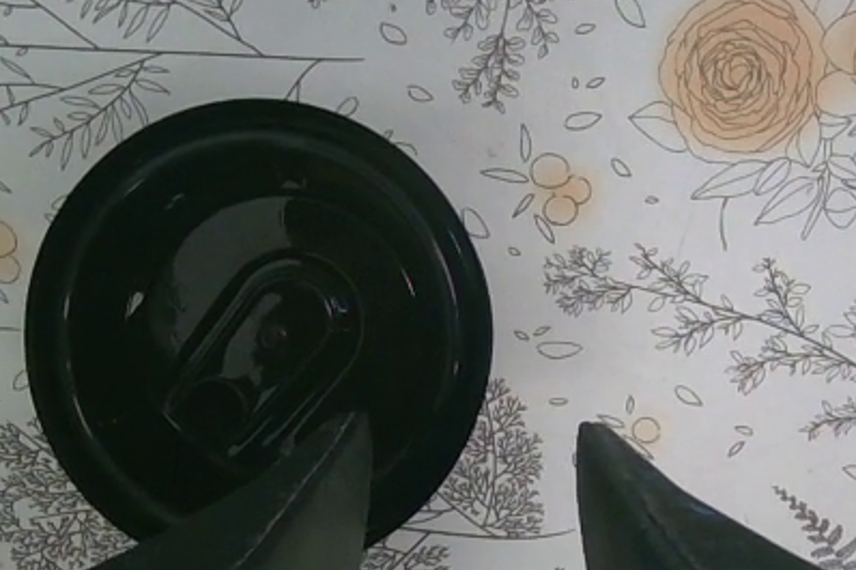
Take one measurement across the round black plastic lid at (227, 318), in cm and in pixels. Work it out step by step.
Real size ≈ 8.9 cm
Opposite edges: (26, 315), (489, 323)
Size in the image = √((489 − 26)² + (323 − 315)²) = 463 px
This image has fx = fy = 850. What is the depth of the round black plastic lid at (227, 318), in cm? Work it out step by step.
Depth = focal length × real size / size in the image = 850 × 8.9 / 463 = 16.3 cm
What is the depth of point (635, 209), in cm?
21.0
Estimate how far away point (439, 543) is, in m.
0.232
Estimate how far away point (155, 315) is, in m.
0.178
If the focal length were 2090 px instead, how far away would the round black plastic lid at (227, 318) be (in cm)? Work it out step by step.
Depth = focal length × real size / size in the image = 2090 × 8.9 / 463 = 40.2 cm
